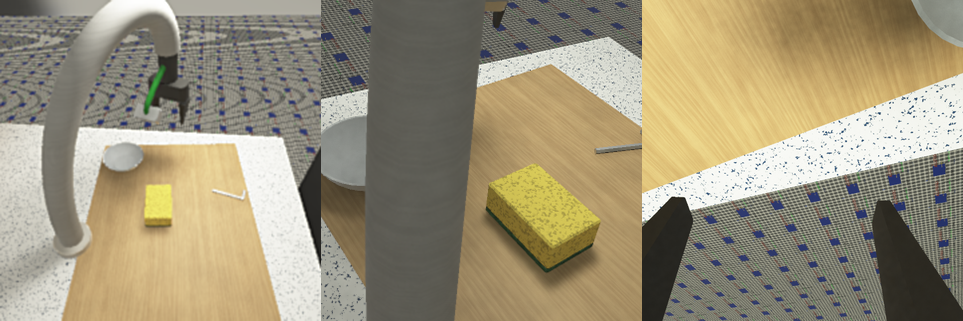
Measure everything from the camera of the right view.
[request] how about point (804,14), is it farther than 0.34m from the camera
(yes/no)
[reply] no
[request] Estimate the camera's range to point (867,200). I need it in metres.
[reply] 1.643m
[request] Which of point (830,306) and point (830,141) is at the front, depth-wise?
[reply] point (830,141)
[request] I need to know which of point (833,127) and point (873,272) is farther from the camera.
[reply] point (873,272)
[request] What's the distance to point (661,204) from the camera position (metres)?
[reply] 0.321m
